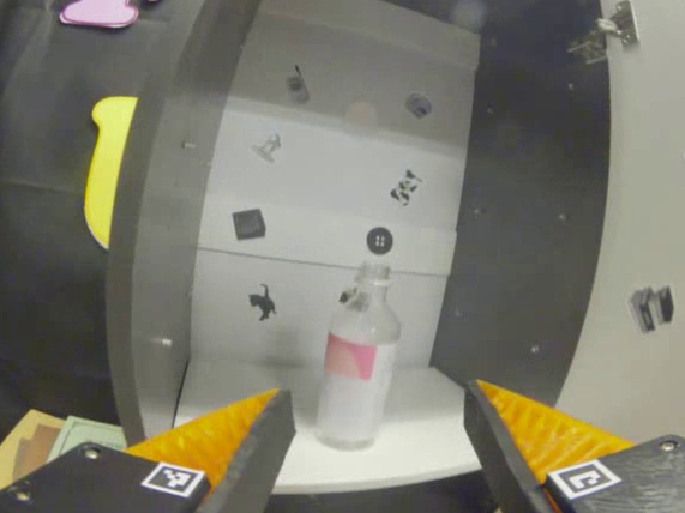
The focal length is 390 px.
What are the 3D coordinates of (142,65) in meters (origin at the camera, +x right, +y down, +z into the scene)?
(-0.394, -0.387, 0.567)

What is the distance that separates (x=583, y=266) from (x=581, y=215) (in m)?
0.060

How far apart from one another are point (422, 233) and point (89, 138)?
23.94 inches

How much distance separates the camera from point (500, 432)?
0.109 metres

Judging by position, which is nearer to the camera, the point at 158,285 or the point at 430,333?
the point at 158,285

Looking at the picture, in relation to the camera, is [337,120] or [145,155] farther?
[337,120]

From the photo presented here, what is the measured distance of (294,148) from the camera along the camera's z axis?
0.487 meters

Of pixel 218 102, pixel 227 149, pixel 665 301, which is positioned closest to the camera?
pixel 665 301

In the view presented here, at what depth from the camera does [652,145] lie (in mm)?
238

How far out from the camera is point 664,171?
22.8 cm

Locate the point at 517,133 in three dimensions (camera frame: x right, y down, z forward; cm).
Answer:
(22.6, -17.6, 43.3)

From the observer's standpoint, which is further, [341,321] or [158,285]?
[341,321]

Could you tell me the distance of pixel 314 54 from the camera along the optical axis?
473mm

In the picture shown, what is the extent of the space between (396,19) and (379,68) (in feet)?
0.364

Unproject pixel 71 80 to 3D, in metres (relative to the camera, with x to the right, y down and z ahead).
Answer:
(-0.533, -0.345, 0.519)

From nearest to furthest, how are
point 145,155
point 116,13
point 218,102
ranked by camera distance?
1. point 145,155
2. point 218,102
3. point 116,13

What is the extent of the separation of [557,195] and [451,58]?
33.7 centimetres

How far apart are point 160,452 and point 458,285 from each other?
499mm

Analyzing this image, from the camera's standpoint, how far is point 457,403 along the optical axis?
0.462 metres

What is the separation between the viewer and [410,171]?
532mm

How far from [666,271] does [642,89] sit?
7.51 inches

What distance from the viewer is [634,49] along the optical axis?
0.772 ft

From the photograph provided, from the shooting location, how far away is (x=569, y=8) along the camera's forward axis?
313 millimetres
